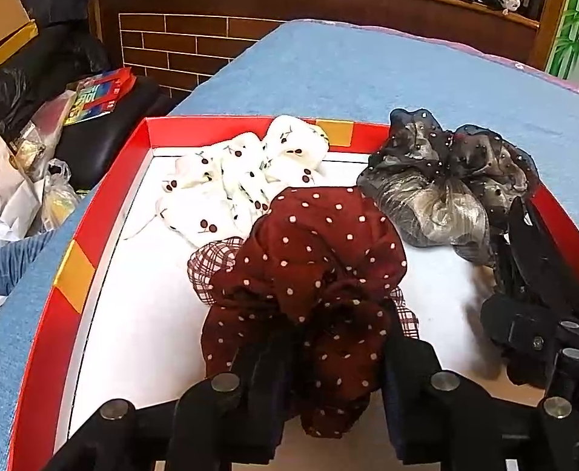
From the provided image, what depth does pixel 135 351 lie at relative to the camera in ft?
0.466

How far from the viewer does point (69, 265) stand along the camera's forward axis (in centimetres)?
13.8

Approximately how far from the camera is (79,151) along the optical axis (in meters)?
0.746

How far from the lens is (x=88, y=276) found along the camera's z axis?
0.152m

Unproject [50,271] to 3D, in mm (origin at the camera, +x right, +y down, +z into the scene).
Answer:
(-136, 22, 178)

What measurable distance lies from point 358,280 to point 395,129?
116mm

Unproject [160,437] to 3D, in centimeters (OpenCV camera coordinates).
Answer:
(-2.9, 4.4, 6.9)

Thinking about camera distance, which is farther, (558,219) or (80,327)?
(558,219)

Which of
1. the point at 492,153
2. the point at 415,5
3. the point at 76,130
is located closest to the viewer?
the point at 492,153

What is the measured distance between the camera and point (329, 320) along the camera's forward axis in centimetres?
10.6

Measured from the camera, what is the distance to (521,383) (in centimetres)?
13.1

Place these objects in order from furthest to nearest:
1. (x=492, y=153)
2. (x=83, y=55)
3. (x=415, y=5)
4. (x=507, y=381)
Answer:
(x=83, y=55)
(x=415, y=5)
(x=492, y=153)
(x=507, y=381)

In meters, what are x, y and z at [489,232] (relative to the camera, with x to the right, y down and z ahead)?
(0.098, -0.001, 0.165)

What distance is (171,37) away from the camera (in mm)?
847

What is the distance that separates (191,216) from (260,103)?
19.3cm

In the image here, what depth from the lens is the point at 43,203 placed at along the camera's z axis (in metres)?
0.652

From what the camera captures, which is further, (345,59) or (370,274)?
(345,59)

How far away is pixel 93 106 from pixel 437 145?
0.873 m

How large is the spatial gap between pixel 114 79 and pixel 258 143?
837 mm

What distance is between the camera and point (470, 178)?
0.576 ft

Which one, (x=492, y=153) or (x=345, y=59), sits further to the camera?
(x=345, y=59)

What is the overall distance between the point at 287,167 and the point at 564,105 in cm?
50.4

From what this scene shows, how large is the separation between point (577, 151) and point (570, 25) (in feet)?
2.262
